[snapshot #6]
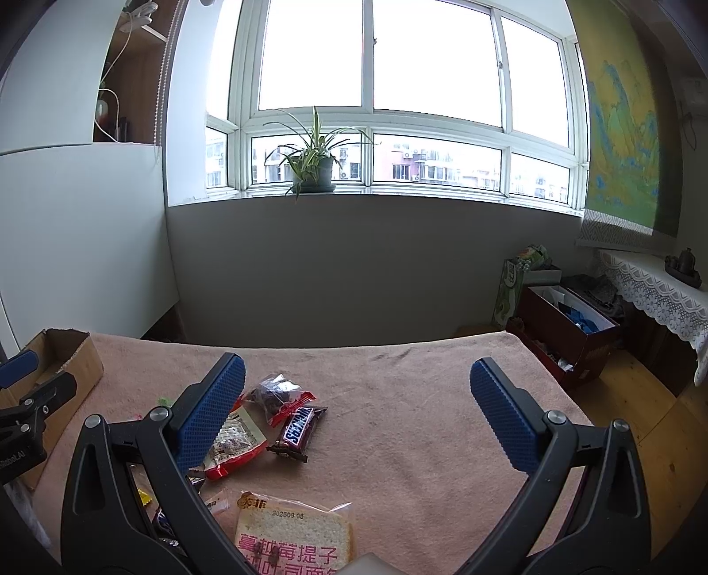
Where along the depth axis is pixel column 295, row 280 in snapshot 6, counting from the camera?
807 millimetres

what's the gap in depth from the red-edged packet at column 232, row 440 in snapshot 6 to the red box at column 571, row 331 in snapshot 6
310 millimetres

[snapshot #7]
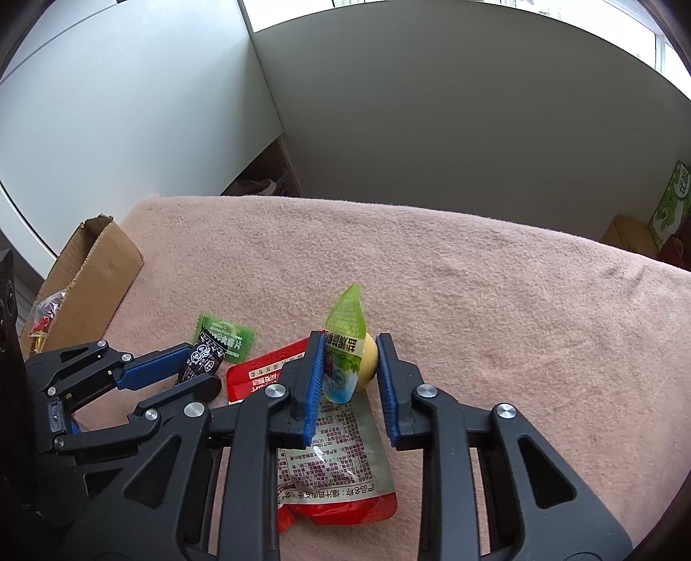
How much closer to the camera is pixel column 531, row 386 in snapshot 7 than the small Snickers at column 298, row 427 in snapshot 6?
127 millimetres

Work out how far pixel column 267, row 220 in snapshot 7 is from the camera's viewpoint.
217 millimetres

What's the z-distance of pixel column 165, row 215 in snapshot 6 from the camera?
705 millimetres

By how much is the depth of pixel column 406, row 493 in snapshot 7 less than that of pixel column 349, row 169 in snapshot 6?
1363 millimetres

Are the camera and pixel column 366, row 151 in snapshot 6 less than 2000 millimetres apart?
yes

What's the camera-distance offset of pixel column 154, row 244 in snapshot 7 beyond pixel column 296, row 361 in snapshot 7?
148 millimetres

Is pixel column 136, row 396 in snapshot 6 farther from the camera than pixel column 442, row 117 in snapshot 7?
no

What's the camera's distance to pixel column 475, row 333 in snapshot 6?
869 millimetres

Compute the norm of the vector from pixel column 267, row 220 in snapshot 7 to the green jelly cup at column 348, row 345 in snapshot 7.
154 millimetres

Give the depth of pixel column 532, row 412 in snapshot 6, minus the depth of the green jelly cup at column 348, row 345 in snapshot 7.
-36 millimetres

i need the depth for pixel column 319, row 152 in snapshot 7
697 millimetres

